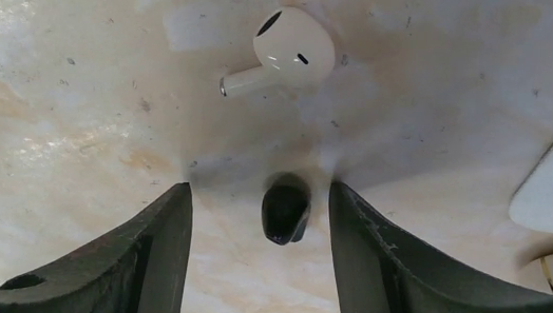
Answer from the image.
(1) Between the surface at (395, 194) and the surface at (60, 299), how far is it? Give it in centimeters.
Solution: About 11.3 cm, straight-line.
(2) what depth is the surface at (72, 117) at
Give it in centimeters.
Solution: About 13.1 cm.
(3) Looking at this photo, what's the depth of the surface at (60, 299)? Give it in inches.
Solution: I'd say 2.3 in.
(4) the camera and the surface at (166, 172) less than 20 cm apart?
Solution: yes
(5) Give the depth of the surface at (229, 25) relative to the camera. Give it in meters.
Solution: Roughly 0.104 m from the viewpoint.
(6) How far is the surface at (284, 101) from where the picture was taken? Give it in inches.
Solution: Approximately 4.8 in.
